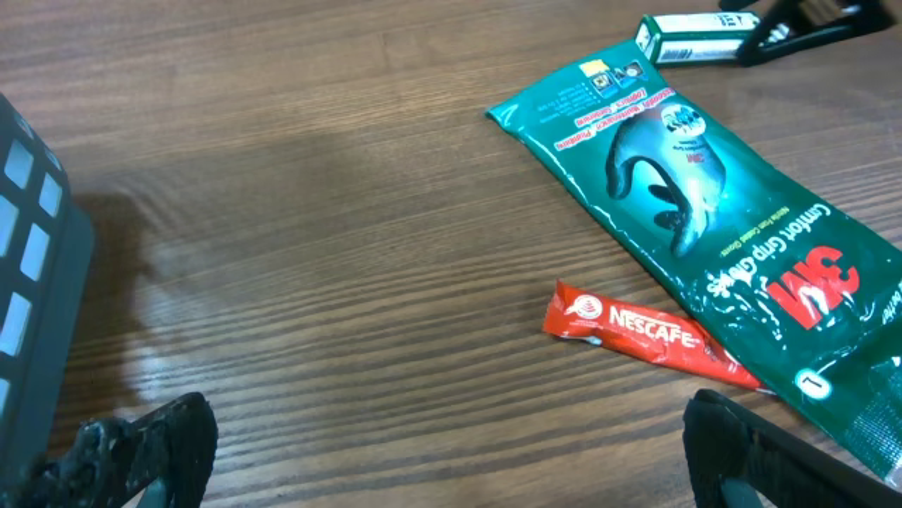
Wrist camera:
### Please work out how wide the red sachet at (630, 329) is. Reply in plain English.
2.8cm

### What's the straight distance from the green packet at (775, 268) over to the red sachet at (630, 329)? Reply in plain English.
About 10.0cm apart.

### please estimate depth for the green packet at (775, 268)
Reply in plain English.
26.3cm from the camera.

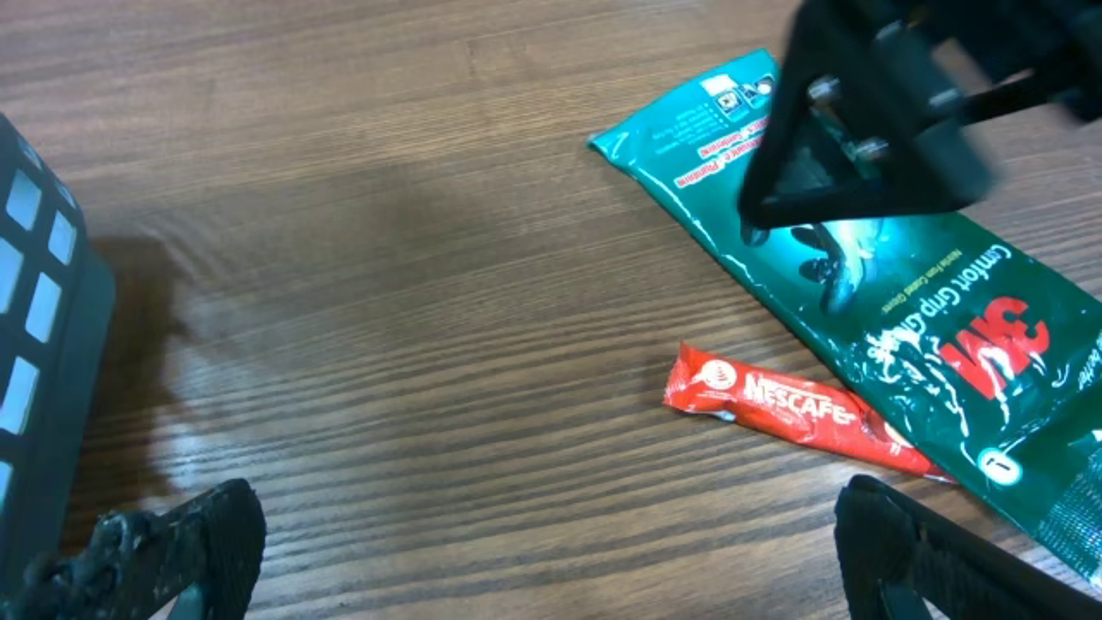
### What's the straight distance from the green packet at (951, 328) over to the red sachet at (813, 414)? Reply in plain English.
About 8.6cm apart.

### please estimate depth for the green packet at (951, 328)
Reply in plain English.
26.3cm from the camera.

